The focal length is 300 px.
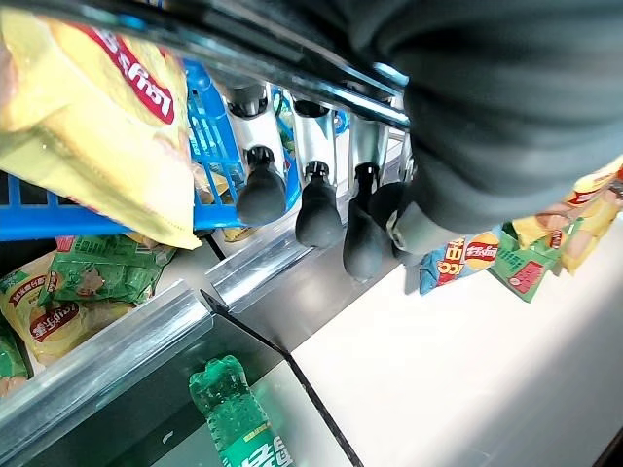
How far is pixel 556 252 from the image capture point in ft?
1.598

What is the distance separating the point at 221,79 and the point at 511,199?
83 millimetres

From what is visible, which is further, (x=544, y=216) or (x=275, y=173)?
(x=544, y=216)

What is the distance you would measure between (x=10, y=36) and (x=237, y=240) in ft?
1.597

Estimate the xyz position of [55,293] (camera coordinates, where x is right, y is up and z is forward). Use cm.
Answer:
(-39.2, -6.5, 45.7)

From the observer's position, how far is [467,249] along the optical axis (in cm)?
47.3

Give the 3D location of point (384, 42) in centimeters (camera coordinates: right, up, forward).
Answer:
(1.2, 3.8, 5.6)

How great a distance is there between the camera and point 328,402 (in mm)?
465

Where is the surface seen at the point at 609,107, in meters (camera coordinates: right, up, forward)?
(0.044, 0.021, 0.045)

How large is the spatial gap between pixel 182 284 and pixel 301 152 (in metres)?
0.183

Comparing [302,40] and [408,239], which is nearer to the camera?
[302,40]

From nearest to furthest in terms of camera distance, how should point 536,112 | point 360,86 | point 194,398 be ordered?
point 536,112, point 360,86, point 194,398

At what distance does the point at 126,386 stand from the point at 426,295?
454mm

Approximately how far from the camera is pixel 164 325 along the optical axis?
25.7cm

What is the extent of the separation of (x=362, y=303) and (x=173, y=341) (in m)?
0.347

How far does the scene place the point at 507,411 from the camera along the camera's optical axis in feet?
1.429

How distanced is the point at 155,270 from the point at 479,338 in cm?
56.2

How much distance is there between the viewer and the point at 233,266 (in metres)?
0.283

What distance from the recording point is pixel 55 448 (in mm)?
244

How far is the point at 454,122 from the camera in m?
0.057

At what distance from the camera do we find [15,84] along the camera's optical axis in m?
0.127

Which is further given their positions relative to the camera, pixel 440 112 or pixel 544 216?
pixel 544 216

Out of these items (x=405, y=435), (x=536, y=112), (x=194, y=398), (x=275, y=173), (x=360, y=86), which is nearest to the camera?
(x=536, y=112)
